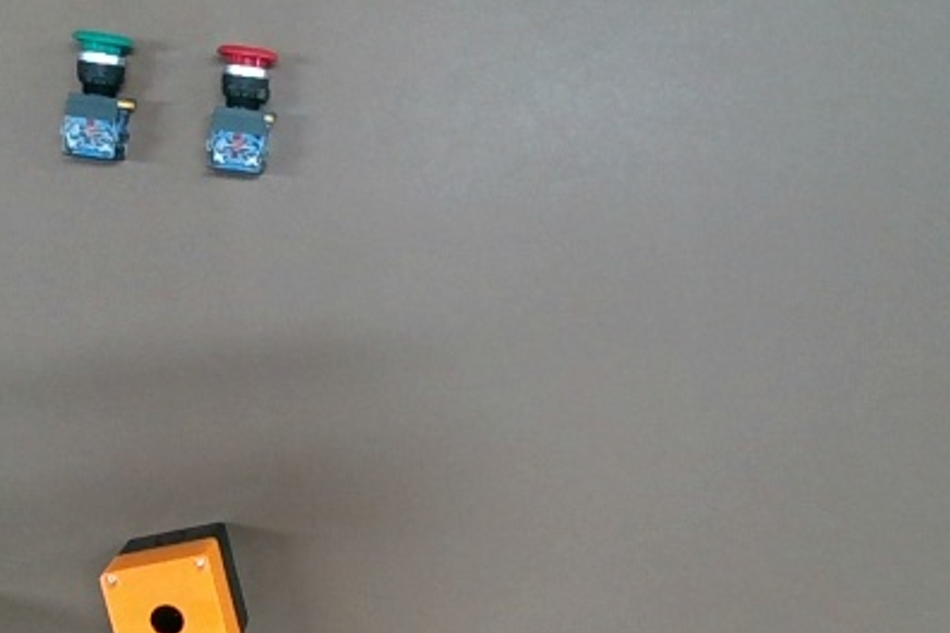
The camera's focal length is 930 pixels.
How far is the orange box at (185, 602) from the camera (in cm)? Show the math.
Physical size ≈ 8.6 cm
Endpoints: (109, 618), (241, 592)
Apparent size = √((241 − 109)² + (618 − 592)²) = 135 px
Depth = focal length × physical size / apparent size = 930 × 8.6 / 135 = 59.2 cm
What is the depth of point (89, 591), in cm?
65.9
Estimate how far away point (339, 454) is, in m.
0.642
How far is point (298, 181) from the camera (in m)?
0.615
